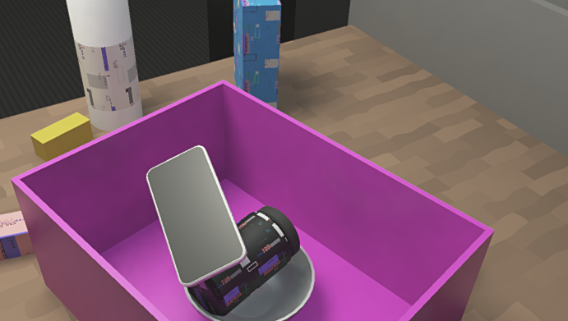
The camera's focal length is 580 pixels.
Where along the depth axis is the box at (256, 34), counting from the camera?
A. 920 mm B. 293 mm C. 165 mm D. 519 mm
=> A
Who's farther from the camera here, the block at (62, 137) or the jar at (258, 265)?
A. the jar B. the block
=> B
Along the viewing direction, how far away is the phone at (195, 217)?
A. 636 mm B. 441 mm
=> A
